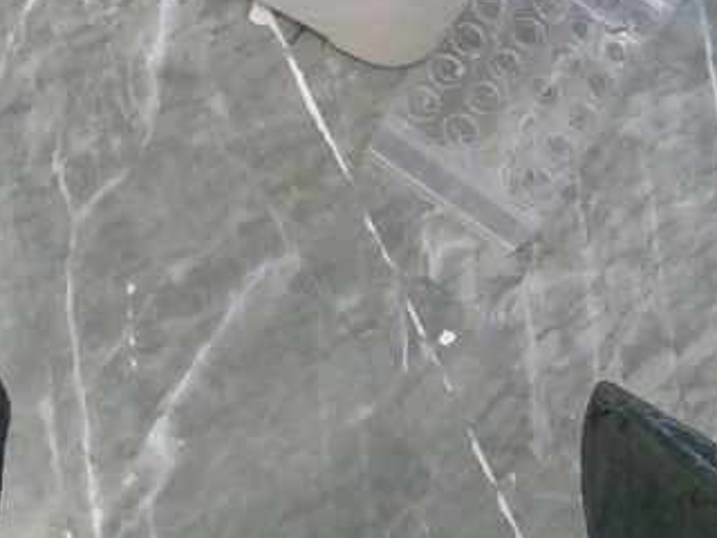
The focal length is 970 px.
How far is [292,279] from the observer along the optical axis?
391 mm

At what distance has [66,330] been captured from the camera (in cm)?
36.7

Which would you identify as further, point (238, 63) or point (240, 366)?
point (238, 63)

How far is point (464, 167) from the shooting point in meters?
0.408

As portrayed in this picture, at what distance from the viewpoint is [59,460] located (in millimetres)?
353

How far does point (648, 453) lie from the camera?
118 millimetres

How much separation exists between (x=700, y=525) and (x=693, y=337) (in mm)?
337

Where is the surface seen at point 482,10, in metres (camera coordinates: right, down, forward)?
(0.054, -0.113, 0.424)

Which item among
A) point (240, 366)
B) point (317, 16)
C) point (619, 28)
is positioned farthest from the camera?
point (619, 28)

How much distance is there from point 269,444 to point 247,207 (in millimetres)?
97

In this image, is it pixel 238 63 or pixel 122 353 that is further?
pixel 238 63

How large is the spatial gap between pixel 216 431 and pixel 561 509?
14.0cm

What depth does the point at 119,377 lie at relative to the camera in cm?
36.6

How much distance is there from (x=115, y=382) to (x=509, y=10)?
0.758 feet

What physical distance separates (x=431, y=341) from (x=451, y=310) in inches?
0.64

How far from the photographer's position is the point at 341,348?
387 millimetres

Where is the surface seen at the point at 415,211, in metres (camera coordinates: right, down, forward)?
(0.024, -0.024, 0.410)

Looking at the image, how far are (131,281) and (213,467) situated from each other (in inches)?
3.12

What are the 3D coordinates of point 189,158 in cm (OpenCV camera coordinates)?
(-7.0, -4.5, 39.7)

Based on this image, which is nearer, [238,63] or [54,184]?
[54,184]

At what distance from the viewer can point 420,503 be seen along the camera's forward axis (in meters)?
0.375

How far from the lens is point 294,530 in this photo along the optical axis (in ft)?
1.191

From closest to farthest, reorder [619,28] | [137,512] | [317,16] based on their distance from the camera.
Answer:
[137,512]
[317,16]
[619,28]
